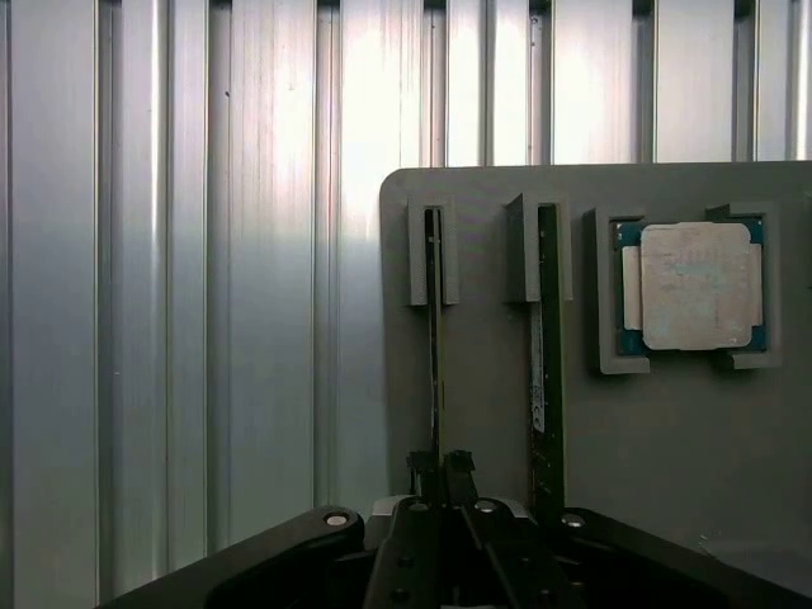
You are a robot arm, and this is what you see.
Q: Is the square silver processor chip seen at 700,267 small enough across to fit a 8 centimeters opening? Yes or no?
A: yes
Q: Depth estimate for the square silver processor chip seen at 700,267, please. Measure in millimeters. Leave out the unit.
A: 168
